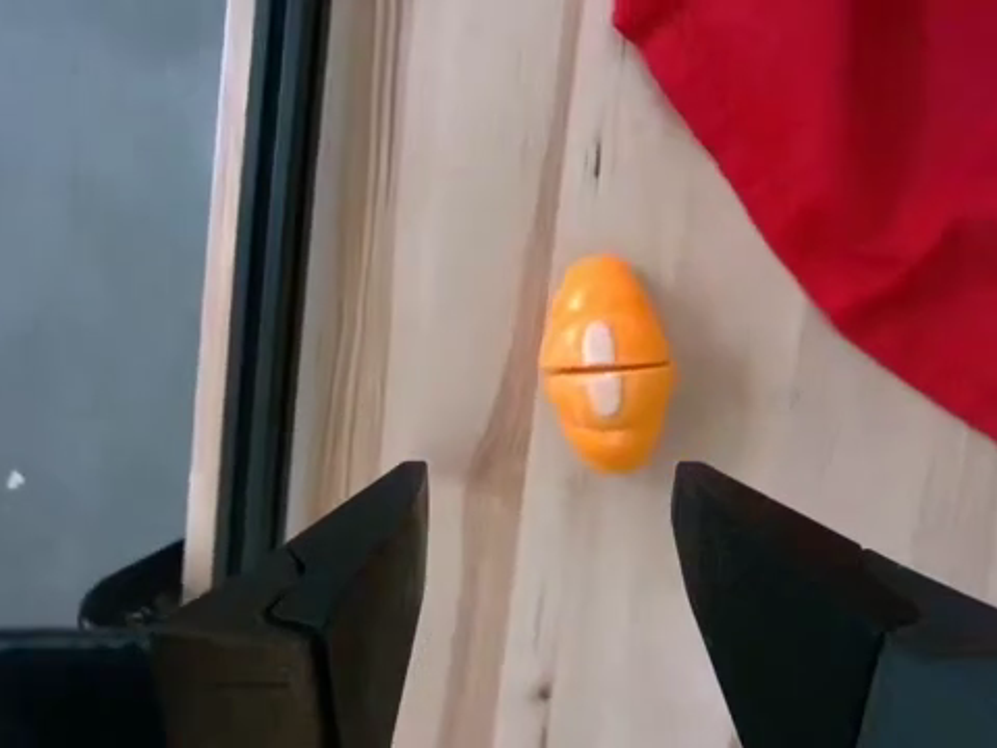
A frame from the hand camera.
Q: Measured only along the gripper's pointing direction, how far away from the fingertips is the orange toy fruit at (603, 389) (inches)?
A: Along the tool axis, the orange toy fruit at (603, 389) sits beyond the tool tip by 3.9 in.
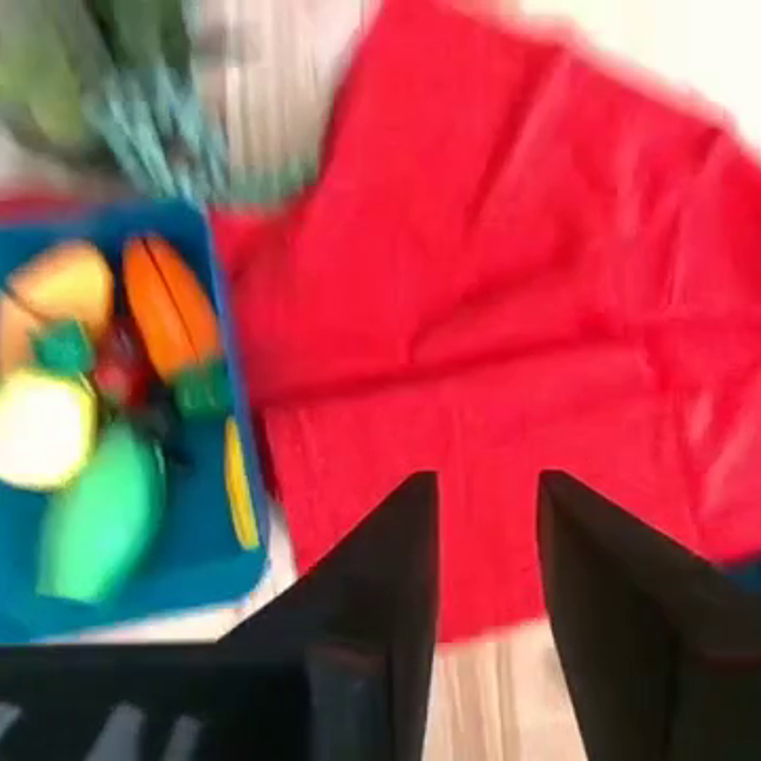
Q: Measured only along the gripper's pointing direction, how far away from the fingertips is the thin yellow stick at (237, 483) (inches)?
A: Along the tool axis, the thin yellow stick at (237, 483) sits beyond the tool tip by 7.6 in.
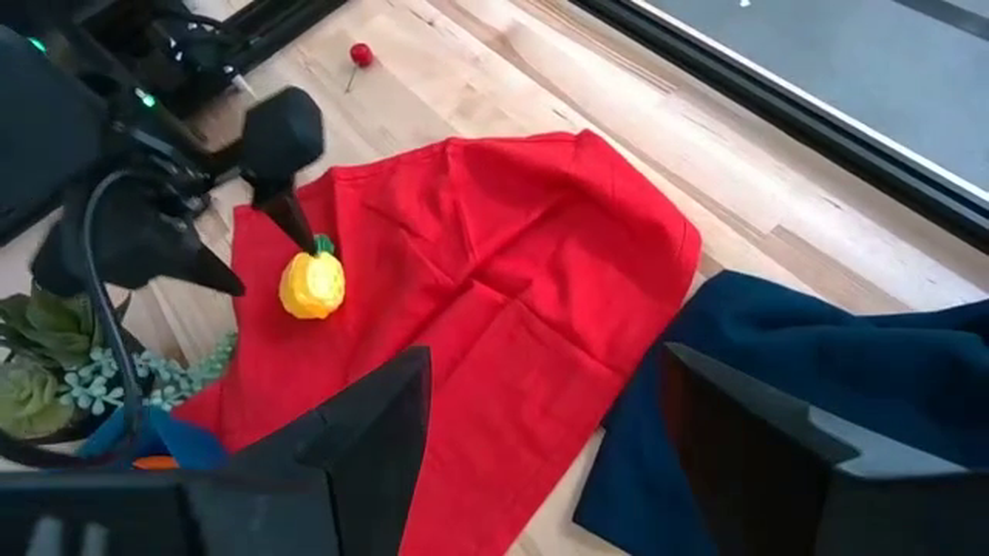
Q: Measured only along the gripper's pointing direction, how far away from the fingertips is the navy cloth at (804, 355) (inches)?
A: Along the tool axis, the navy cloth at (804, 355) sits beyond the tool tip by 6.9 in.
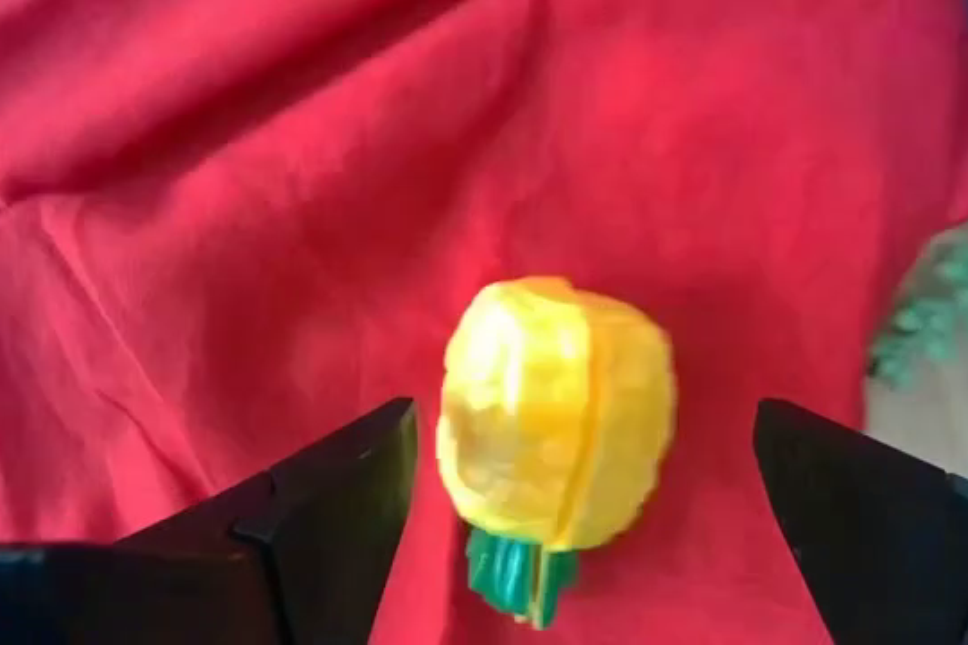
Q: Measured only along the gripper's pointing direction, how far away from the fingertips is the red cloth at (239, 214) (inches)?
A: Along the tool axis, the red cloth at (239, 214) sits beyond the tool tip by 1.2 in.
